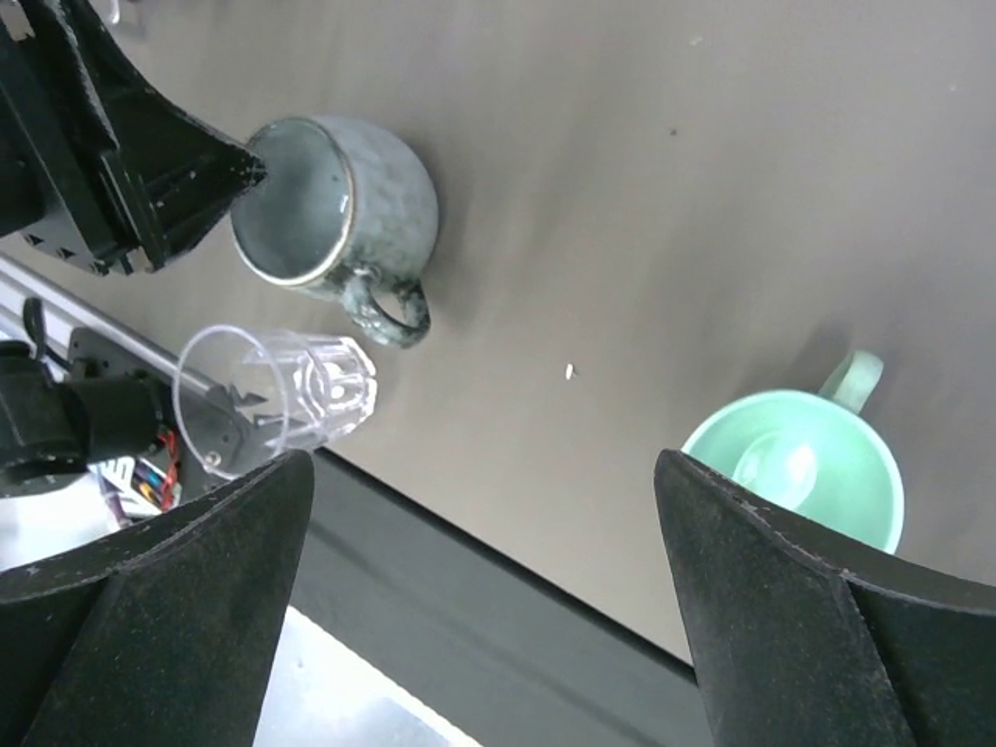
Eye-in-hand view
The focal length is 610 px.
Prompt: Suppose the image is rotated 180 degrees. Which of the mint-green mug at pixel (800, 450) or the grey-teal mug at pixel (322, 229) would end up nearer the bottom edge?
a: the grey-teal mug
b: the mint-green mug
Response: a: the grey-teal mug

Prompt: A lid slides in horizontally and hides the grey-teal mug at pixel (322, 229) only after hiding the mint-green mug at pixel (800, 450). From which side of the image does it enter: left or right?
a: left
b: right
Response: b: right

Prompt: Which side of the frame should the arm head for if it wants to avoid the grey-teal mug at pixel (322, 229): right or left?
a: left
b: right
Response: b: right

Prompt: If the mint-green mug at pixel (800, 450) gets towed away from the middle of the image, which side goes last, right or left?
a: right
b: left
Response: b: left

